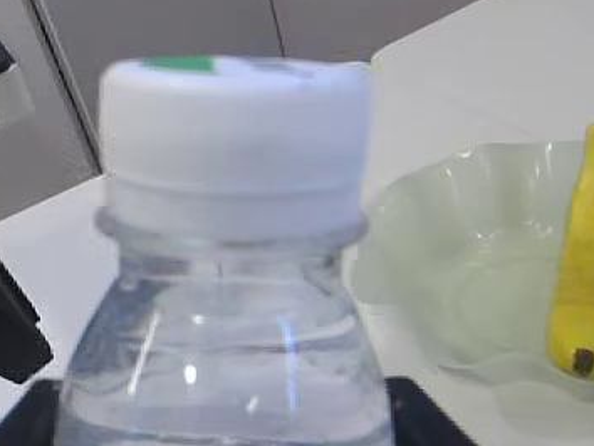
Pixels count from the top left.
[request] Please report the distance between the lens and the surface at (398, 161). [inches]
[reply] ~28.5 in
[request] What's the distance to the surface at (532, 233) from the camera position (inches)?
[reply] ~23.3 in
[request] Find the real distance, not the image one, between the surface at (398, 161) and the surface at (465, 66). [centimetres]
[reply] ~17.5 cm
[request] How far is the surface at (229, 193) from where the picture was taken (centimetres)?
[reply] ~9.5 cm
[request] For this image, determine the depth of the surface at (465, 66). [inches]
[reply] ~33.1 in
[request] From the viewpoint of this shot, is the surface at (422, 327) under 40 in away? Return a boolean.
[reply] true
